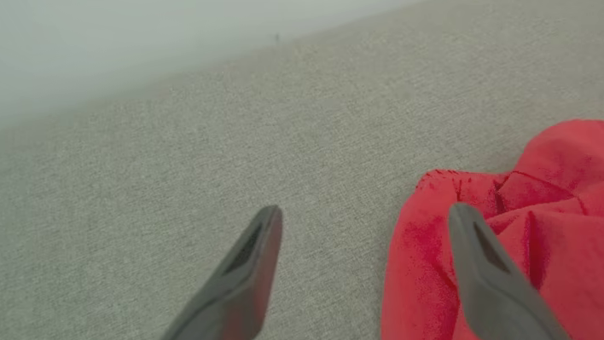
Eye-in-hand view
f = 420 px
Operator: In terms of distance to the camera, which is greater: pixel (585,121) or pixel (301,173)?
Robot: Pixel (301,173).
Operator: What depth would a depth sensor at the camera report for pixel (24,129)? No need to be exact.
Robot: 0.34m.
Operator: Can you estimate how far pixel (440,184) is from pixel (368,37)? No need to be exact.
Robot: 0.20m.
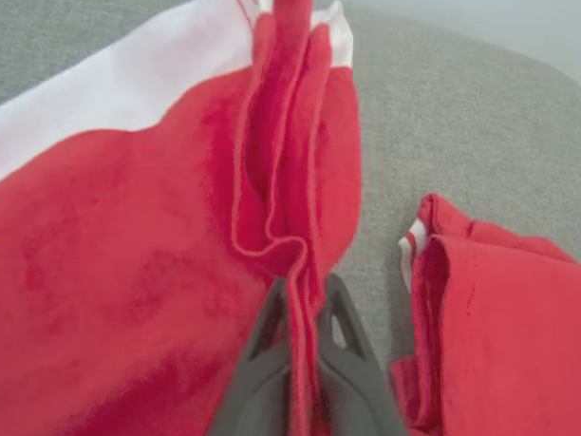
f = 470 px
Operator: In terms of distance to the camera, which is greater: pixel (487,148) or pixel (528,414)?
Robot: Pixel (487,148).
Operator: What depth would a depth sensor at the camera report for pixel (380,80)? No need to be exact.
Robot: 0.27m.
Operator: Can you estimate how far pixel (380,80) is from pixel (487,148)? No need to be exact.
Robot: 0.07m.
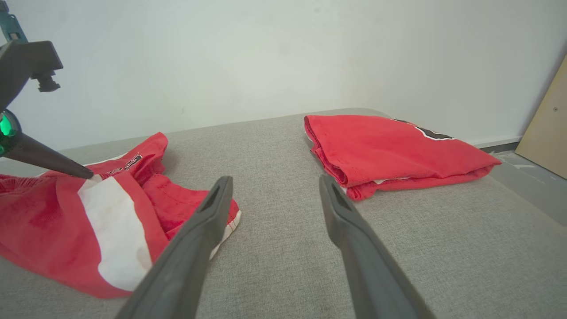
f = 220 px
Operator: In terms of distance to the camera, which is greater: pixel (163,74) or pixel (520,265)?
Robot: Pixel (163,74).
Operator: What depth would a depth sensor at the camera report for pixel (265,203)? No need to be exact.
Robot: 0.24m.
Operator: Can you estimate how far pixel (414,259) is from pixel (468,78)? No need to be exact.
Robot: 0.81m.
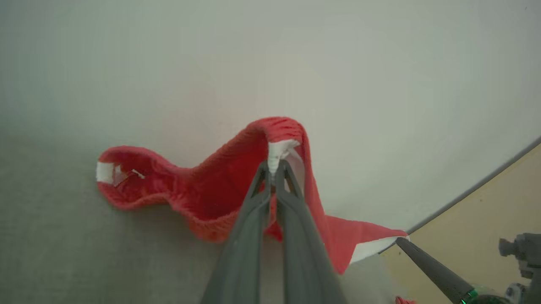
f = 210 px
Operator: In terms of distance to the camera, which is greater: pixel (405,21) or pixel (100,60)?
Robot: Pixel (405,21).
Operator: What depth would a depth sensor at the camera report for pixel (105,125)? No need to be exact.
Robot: 0.27m.
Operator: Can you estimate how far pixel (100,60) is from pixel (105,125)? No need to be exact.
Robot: 0.09m.
